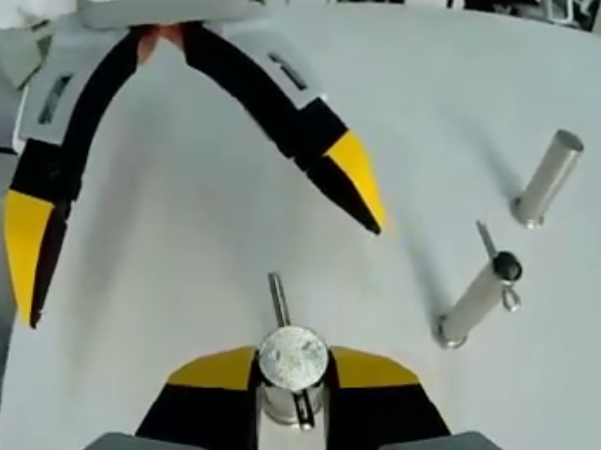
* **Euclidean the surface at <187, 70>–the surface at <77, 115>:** 228 mm.
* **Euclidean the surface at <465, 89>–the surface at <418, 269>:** 210 mm.
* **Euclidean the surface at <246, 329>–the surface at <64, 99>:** 128 mm.
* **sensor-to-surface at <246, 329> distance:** 167 mm.
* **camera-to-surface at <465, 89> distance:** 305 mm.
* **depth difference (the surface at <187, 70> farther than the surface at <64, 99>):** 204 mm.
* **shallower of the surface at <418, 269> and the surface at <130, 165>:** The surface at <418, 269>.
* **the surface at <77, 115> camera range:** 119 mm.
